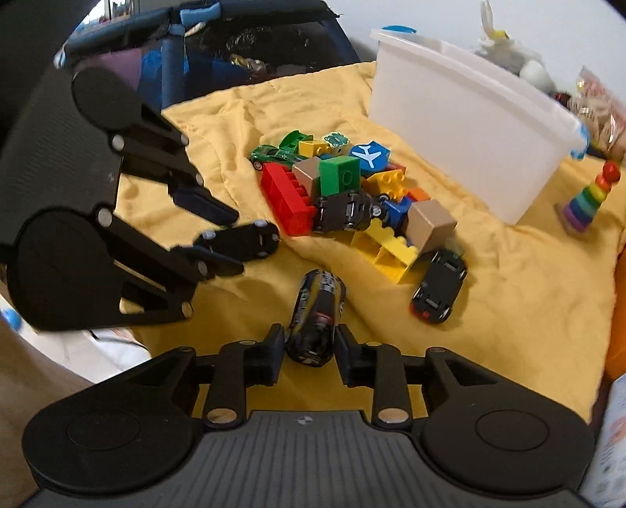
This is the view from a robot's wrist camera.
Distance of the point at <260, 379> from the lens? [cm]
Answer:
9
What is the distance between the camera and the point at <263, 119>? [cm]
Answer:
33
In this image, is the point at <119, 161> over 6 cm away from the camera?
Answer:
yes
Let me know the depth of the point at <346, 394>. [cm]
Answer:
17
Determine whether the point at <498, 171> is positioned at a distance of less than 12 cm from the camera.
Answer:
no
